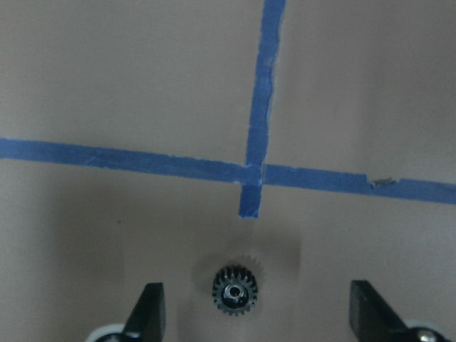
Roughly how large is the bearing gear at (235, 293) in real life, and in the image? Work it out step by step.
Real size ≈ 2.3 cm
Opposite edges: (235, 266), (235, 315)
Size in the image = 315 - 266 = 49 px
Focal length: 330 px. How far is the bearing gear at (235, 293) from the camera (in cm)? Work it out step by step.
Depth = focal length × real size / size in the image = 330 × 2.3 / 49 = 15.5 cm
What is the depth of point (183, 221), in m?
0.164
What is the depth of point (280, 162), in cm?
15.9
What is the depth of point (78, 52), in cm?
15.3
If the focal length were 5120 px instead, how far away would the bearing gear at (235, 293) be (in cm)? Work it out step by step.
Depth = focal length × real size / size in the image = 5120 × 2.3 / 49 = 240.3 cm
